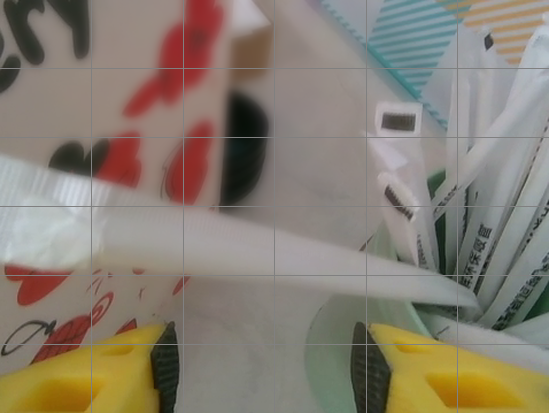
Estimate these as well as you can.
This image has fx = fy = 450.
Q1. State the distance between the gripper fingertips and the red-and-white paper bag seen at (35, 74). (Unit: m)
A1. 0.073

